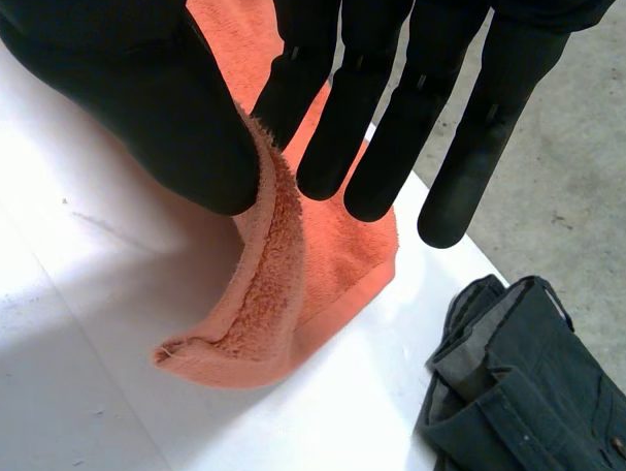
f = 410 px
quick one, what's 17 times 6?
It's 102
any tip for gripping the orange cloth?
Pinch its edge firmly between the thumb and fingers, since it's soft and bends easily.
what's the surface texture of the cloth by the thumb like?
It has a fuzzy, looped terry-like texture.
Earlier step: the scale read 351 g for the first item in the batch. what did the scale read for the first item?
The scale read 351 g for the first item.
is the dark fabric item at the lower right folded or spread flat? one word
Folded
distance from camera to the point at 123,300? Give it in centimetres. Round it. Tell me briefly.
From the lens, the point at 123,300 is about 17 cm away.
